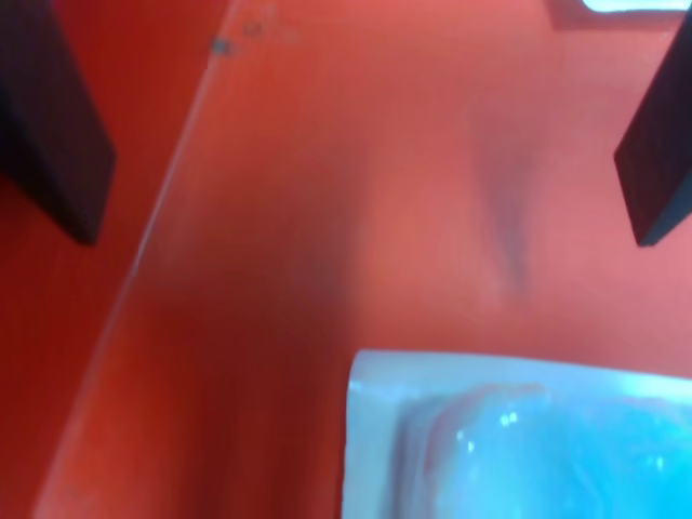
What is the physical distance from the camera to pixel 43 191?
9.2 centimetres

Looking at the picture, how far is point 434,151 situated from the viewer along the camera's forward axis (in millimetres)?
158

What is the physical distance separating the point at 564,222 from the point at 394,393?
58 millimetres

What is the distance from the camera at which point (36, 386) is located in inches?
4.33

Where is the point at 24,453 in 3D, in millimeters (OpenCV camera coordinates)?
(-53, 33, 109)

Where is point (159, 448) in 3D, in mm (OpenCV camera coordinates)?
(-34, 36, 121)

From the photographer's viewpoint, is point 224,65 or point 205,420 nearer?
point 205,420

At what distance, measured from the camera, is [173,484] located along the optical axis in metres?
0.118

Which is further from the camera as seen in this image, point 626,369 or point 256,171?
point 256,171

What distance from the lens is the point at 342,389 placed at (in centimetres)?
12.7

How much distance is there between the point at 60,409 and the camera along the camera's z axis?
119mm

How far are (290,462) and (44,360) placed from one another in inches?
1.80

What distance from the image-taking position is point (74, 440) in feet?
0.398

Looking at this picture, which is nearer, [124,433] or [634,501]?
[634,501]

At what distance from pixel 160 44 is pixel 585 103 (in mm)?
103

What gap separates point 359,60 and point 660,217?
0.094m

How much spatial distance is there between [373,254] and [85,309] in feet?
0.192

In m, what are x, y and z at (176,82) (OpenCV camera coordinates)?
(-0.039, -0.039, 0.153)

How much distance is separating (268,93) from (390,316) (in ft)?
0.223

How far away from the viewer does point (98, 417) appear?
0.123 m

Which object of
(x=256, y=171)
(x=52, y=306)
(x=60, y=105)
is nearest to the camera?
(x=60, y=105)

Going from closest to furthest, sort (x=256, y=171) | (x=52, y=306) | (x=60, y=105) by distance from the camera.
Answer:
(x=60, y=105), (x=52, y=306), (x=256, y=171)

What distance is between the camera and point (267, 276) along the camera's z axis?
14.0 centimetres
